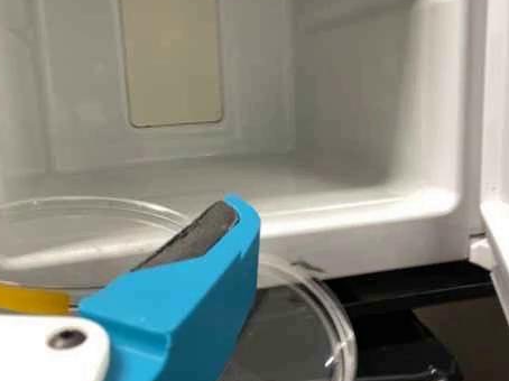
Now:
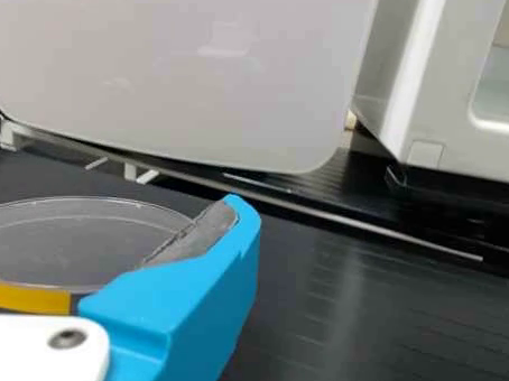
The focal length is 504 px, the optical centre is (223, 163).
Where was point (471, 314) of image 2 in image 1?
out of view
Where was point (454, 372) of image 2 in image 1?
out of view
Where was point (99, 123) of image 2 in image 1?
out of view
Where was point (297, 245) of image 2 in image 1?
out of view
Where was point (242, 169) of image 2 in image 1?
out of view
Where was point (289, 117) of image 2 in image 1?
out of view
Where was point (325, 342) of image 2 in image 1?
out of view
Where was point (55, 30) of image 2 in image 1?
out of view
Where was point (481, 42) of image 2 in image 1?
out of view
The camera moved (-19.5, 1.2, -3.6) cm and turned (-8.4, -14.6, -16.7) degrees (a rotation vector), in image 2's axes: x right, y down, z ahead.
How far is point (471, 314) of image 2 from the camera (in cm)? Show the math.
Same point in image 1: out of view, so can't triangulate
Estimated depth ≈ 23.8 cm
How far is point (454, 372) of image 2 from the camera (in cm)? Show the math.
Same point in image 1: out of view, so can't triangulate
Estimated depth ≈ 19.9 cm
